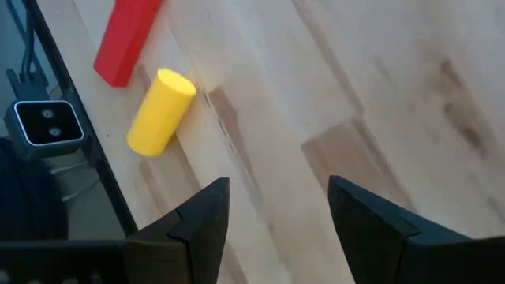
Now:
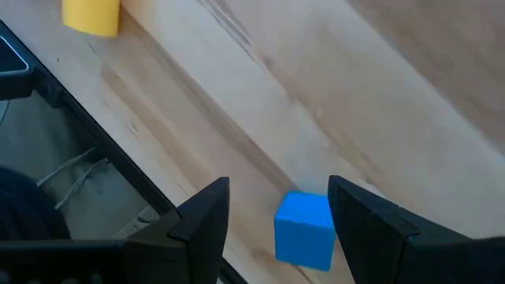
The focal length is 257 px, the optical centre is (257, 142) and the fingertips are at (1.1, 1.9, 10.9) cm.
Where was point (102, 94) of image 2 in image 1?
[135, 178]
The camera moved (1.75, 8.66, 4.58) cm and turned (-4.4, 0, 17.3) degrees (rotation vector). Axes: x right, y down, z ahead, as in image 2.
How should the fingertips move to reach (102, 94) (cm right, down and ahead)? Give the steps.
In image 1: (135, 178)
Lens distortion: small
With the camera's turn undone = (135, 178) rotated by (4.4, 0, -17.3) degrees = (150, 192)
Disparity in y = 192 − 94 = 98 px
Pixels from centre = 192 − 142 = 50 px
Depth = (focal length × move down − pixels from centre × move ahead) ÷ disparity = (257 × 8.66 − 50 × 4.58) ÷ 98 = (2225.62 − 229) ÷ 98 = 1996.62 ÷ 98 = 20.4 cm
Right of the camera = (x − centre x) × depth ÷ focal length = (102 − 257) × 20.4 ÷ 257 = -12.3 cm
Down from the camera = (y − centre y) × depth ÷ focal length = (94 − 142) × 20.4 ÷ 257 = -3.8 cm
Offset = (right, down, depth) − fingertips = (-12.3, -3.8, 20.4) − (1.1, 1.9, 10.9) = (-13.4, -5.7, 9.5) cm
Between the fingers? no
